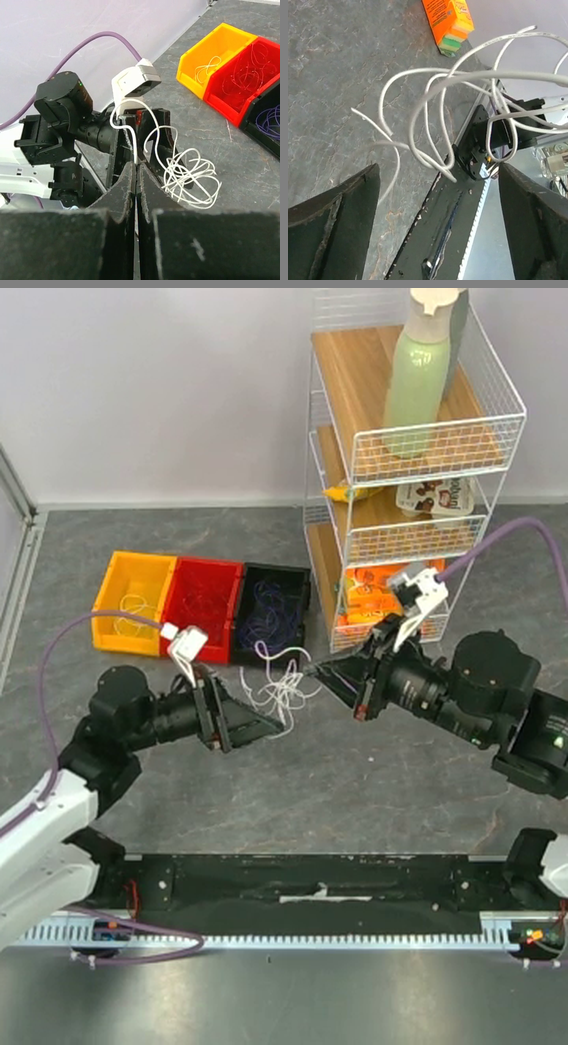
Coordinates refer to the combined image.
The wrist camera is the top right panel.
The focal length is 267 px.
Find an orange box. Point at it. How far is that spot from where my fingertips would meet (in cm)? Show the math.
Where the fingertips would meet: at (437, 169), depth ≈ 14.9 cm
Orange box: at (447, 11), depth ≈ 54.2 cm
Forward = object depth - fingertip depth = 54.2 - 14.9 = 39.3 cm
Right of the fingertips ≈ 1.2 cm
Down from the fingertips ≈ -27.3 cm
Total distance = sqrt(forward^2 + right^2 + down^2) = sqrt(39.3^2 + 1.2^2 + (-27.3)^2) = 47.9 cm
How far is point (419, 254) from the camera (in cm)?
35.5
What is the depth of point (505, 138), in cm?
51.5
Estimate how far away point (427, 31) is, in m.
0.555
